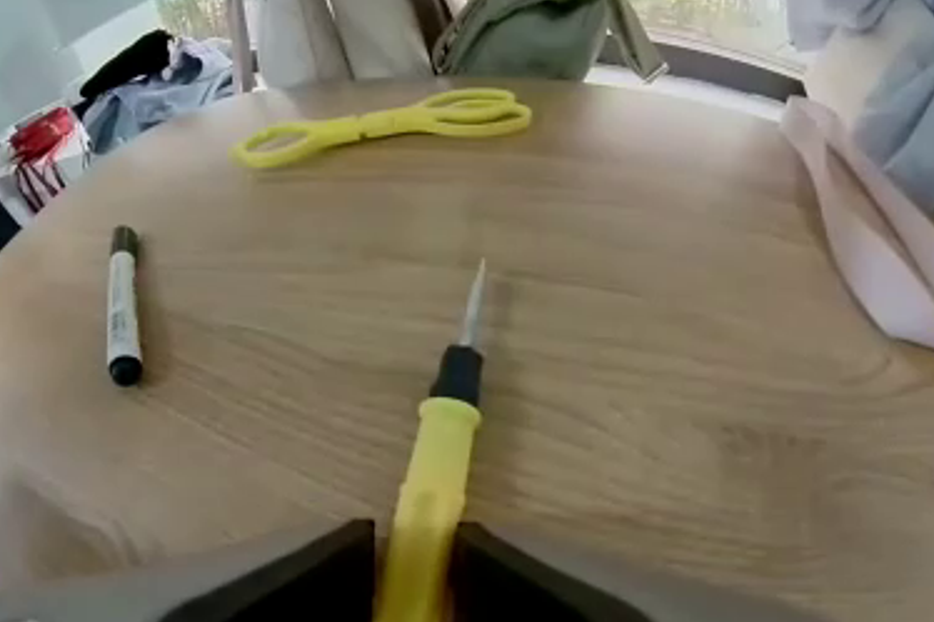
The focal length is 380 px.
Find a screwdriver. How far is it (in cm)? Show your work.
Pixel: (425, 458)
Opposite edges: (399, 494), (463, 507)
Span in the image = sqrt((463 - 399)^2 + (507 - 494)^2) = 65 px
Real span ≈ 1.9 cm
Depth = focal length * real span / span in the image = 380 * 1.9 / 65 = 11.1 cm
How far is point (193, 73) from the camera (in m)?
0.535
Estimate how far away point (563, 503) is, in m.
0.107
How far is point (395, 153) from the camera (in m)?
0.248
